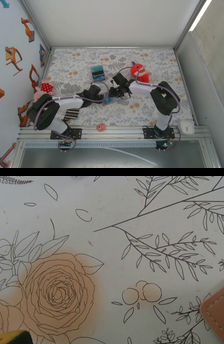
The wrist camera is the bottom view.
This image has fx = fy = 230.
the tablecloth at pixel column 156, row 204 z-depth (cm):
12
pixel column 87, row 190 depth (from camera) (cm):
13
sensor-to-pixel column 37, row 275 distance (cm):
12
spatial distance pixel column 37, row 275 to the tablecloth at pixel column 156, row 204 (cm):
7
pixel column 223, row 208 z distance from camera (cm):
11
